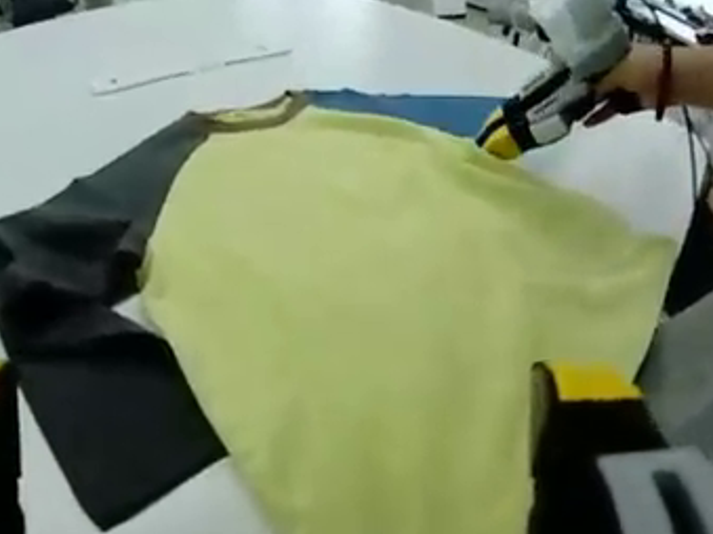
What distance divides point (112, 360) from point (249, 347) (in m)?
0.075

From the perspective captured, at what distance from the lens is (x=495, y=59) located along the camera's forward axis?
2.241 feet

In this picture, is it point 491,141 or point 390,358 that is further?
point 491,141

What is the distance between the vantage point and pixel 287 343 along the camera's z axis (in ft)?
0.777

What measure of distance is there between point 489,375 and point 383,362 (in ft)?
0.198

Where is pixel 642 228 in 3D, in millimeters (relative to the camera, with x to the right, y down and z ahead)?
(275, -22, 359)

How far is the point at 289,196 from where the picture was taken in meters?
0.330

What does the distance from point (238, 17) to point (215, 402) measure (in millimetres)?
796

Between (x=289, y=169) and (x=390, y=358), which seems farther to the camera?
(x=289, y=169)

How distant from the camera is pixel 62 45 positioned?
0.597 metres

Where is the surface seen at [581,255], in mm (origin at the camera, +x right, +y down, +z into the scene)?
(179, -2, 320)

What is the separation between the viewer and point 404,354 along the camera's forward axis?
243 millimetres

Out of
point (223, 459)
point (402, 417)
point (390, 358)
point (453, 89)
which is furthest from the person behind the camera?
point (453, 89)

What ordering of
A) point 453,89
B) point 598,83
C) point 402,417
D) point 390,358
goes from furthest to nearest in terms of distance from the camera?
point 453,89 → point 598,83 → point 390,358 → point 402,417

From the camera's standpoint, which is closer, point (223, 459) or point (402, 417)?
point (223, 459)

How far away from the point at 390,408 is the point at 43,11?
3.468 m

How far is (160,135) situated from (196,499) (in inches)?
13.05

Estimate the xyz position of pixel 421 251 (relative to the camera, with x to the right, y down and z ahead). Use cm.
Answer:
(4.5, -1.0, 30.6)

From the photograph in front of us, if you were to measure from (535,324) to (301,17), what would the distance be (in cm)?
76.4

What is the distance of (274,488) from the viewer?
179 millimetres

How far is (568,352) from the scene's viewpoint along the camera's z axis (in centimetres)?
25.3

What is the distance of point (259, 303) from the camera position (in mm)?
253

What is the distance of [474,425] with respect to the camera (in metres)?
0.215
